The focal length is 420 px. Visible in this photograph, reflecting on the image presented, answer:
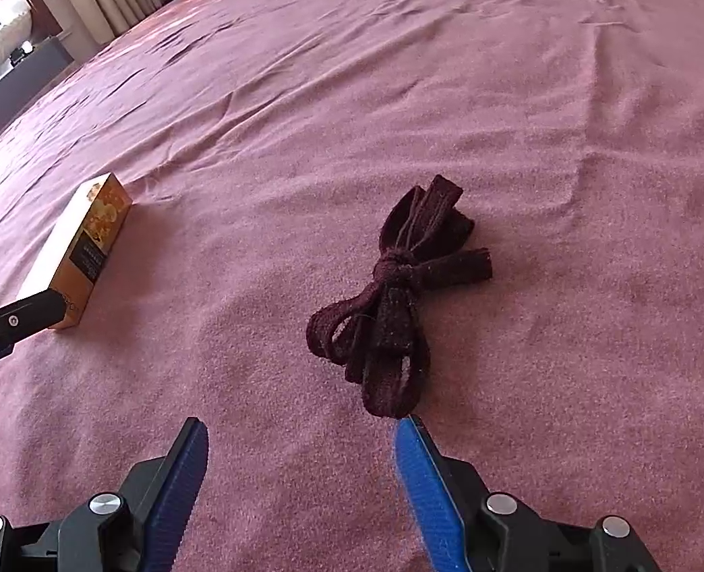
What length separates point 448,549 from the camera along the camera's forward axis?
0.070 metres

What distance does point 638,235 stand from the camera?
0.169 metres

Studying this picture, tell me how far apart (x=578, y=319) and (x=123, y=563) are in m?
0.173

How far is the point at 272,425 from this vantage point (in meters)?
0.158

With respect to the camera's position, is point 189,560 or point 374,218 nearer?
point 189,560

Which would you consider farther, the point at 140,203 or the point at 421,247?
the point at 140,203

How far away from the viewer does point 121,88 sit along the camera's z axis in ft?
1.938

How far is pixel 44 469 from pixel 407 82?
36.8 cm

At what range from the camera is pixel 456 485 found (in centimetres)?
8.3

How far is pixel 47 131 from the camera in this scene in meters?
0.648

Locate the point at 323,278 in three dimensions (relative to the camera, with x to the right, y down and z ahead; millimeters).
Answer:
(-14, -3, 200)

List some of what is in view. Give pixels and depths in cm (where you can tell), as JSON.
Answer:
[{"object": "box", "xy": [87, 251], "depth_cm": 25.0}, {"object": "knotted cord", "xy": [394, 305]}]

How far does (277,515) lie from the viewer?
134mm

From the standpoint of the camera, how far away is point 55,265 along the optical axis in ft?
0.730

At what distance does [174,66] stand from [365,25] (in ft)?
1.051

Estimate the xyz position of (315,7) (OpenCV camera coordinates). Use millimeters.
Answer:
(-41, -438, 542)

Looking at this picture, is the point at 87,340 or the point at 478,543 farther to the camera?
the point at 87,340

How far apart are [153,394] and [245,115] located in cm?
26.1
